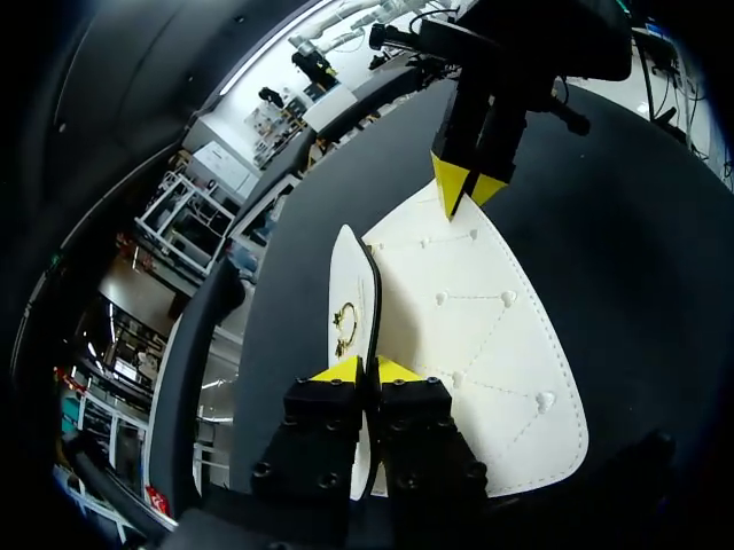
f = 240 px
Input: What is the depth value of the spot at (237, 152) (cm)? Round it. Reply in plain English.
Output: The distance from the camera to the spot at (237, 152) is 407 centimetres.
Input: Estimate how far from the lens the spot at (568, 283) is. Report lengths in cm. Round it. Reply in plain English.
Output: The spot at (568, 283) is at a depth of 13 centimetres.
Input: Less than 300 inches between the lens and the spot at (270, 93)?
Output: Yes
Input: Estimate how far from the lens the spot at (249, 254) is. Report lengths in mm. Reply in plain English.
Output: Measured from the camera, the spot at (249, 254) is 3284 millimetres away.
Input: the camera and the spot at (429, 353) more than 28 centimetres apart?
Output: No
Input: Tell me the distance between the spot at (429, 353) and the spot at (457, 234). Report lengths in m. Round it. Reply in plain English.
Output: The spot at (429, 353) and the spot at (457, 234) sit about 0.07 metres from each other.
